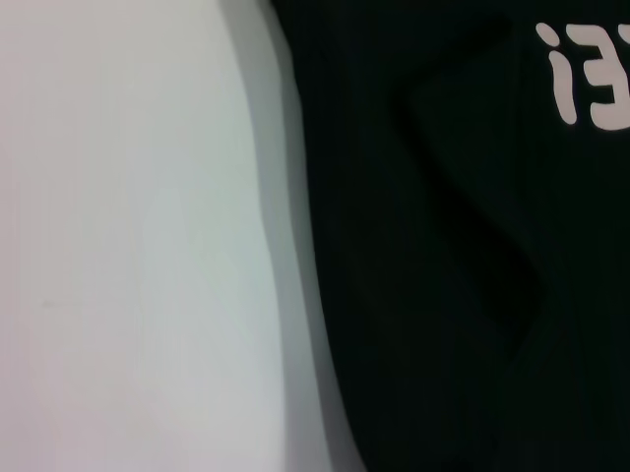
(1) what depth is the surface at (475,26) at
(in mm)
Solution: around 251 millimeters
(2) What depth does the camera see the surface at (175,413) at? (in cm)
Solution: around 16.9 centimeters
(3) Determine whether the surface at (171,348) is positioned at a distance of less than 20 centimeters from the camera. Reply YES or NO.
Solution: YES
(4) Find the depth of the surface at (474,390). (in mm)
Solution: around 205 millimeters
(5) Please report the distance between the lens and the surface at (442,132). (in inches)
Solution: around 8.6 inches
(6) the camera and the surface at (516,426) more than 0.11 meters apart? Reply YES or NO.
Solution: YES
